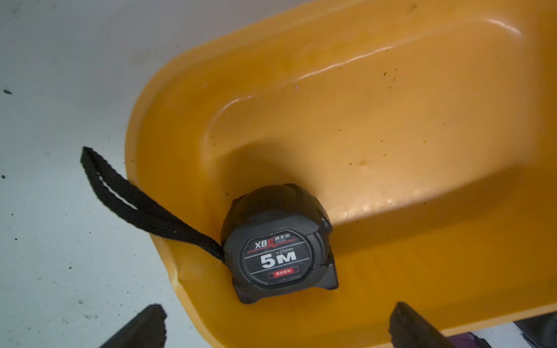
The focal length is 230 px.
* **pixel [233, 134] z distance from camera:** 0.160 m.
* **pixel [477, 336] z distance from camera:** 0.201 m.
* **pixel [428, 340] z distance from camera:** 0.072 m.
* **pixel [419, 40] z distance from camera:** 0.145 m.
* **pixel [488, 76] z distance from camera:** 0.150 m.
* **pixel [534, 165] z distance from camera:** 0.160 m.
